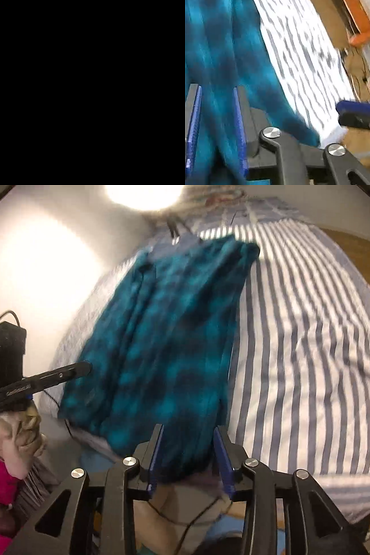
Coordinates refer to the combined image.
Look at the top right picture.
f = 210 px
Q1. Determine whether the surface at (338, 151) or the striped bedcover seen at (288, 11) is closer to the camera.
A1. the surface at (338, 151)

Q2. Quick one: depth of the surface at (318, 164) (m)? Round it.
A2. 0.08m

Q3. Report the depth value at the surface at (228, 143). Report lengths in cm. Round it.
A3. 23cm

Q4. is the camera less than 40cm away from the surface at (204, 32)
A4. yep

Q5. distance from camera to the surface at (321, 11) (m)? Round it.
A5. 1.53m

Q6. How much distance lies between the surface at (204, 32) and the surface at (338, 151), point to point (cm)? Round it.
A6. 22cm

